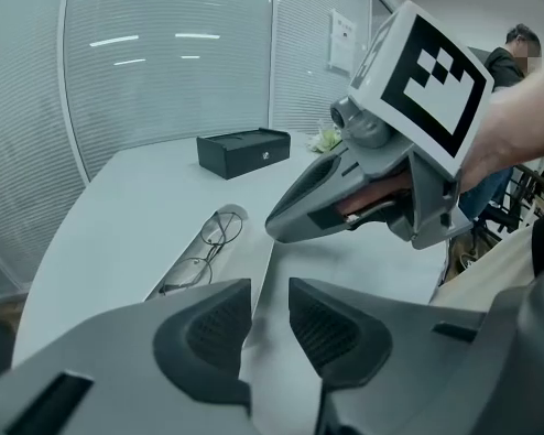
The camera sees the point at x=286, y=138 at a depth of 49 cm.
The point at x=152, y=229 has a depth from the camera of 24 cm.
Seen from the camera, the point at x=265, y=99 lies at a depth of 90 cm.
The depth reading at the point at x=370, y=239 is 25 cm.
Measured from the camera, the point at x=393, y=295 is 17 cm away.
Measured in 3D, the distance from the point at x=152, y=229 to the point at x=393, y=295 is 36 cm.
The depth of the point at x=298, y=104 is 104 cm.
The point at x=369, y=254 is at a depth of 22 cm.
